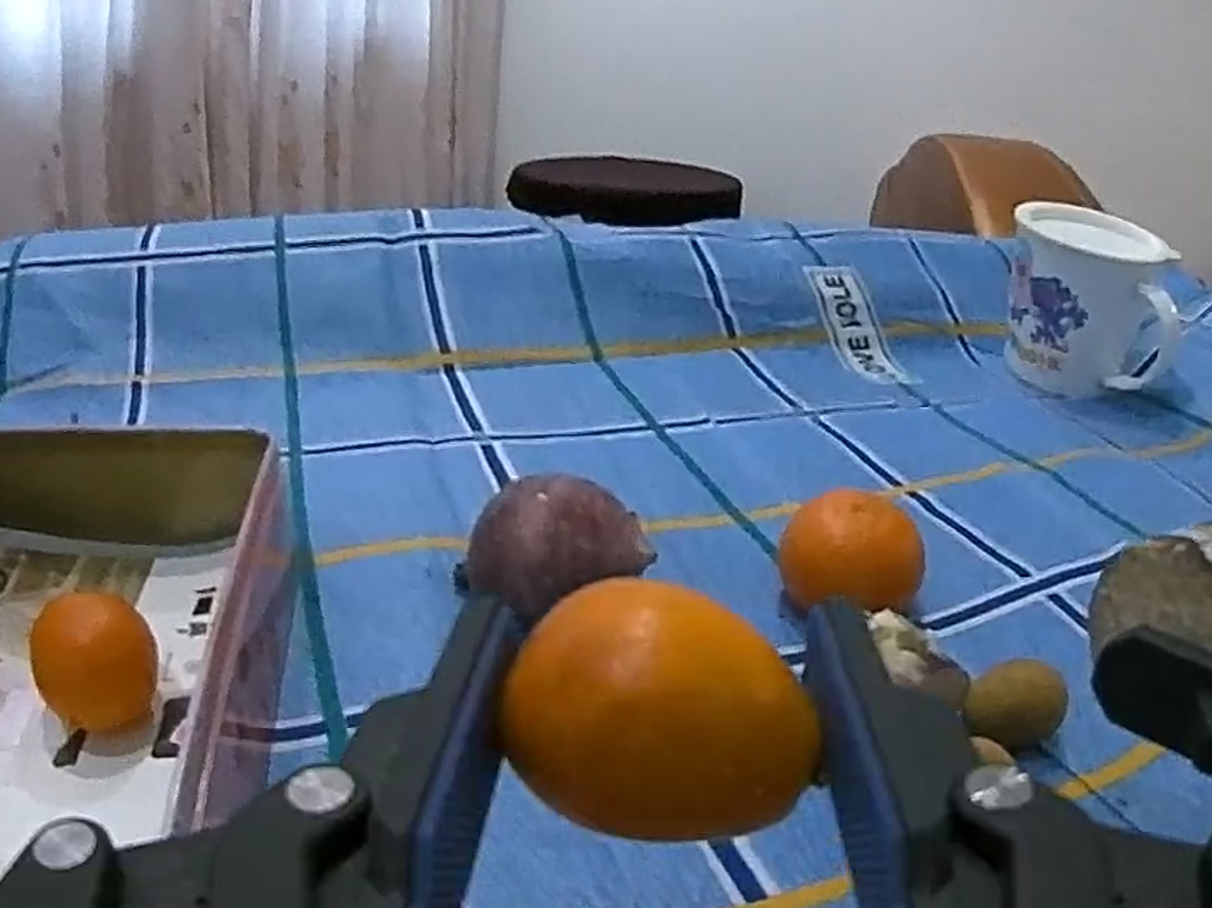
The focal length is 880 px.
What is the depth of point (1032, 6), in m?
2.257
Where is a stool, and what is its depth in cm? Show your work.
Position in the image: (632, 192)
Endpoints: (509, 180), (741, 201)
Apparent size = √((741 − 509)² + (201 − 180)²) = 233 px
Actual size ≈ 58.6 cm
Depth = focal length × actual size / apparent size = 880 × 58.6 / 233 = 221.3 cm
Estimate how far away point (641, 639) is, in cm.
9.9
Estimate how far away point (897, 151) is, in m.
2.494
